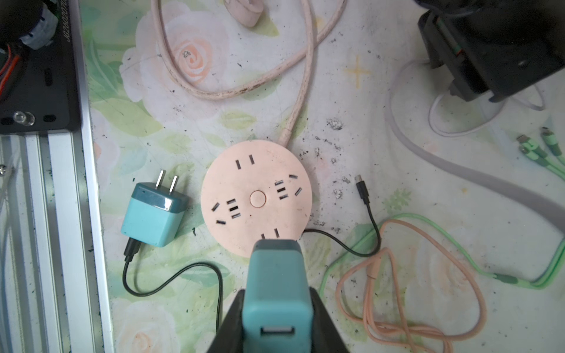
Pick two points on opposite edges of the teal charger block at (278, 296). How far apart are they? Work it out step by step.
Real size ≈ 2.4 cm
Endpoints: (244, 296), (310, 296)
Size in pixels = 310 − 244 = 66 px
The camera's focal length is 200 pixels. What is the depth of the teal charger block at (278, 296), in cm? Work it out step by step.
Depth = focal length × real size / size in pixels = 200 × 2.4 / 66 = 7.3 cm
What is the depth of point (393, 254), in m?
0.221
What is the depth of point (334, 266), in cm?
21.4
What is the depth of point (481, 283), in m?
0.232
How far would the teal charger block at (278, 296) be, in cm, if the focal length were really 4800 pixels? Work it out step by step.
Depth = focal length × real size / size in pixels = 4800 × 2.4 / 66 = 174.5 cm
